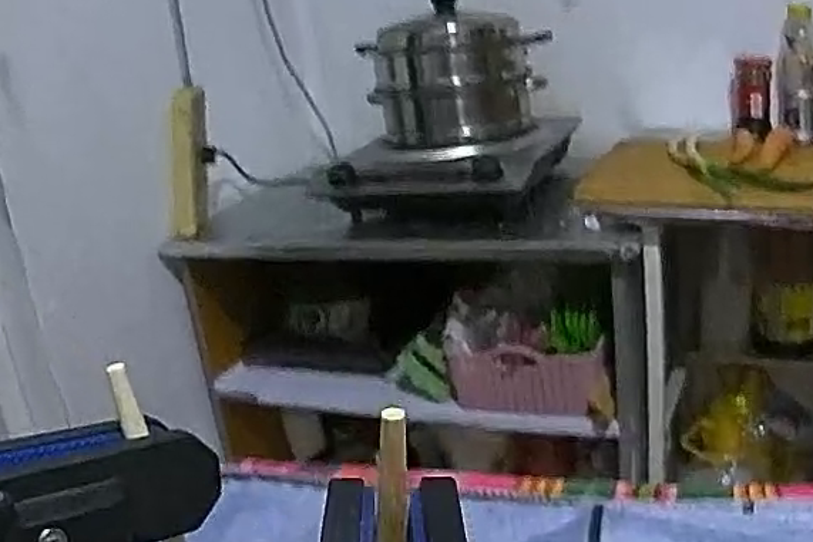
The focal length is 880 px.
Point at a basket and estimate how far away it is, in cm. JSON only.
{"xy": [526, 381], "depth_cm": 120.4}
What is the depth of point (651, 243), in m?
1.060
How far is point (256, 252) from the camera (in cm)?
128.9
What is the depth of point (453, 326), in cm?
127.4
